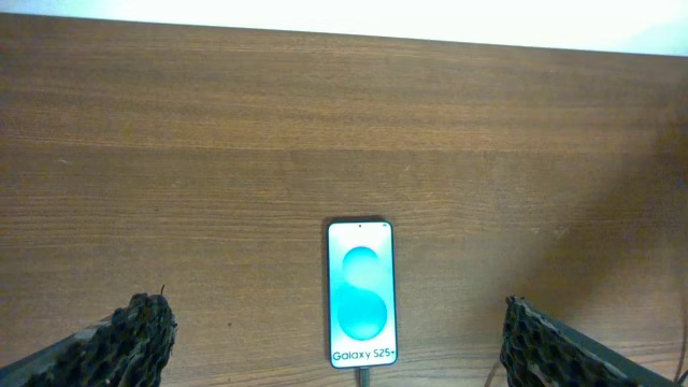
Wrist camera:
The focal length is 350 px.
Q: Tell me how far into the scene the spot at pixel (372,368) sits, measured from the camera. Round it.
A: approx. 39 cm
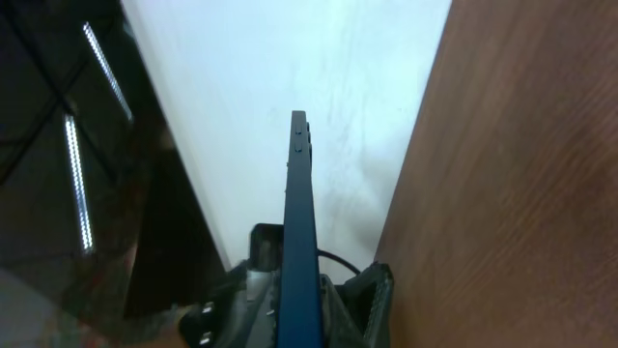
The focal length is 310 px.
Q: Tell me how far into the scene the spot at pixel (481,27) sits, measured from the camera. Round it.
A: approx. 35 cm
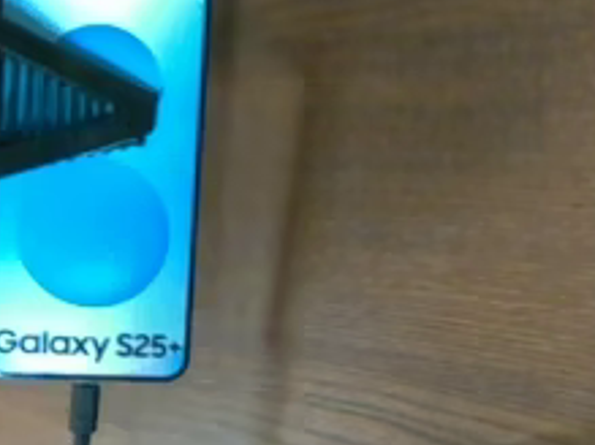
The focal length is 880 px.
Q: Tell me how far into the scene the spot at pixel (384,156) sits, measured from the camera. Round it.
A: approx. 32 cm
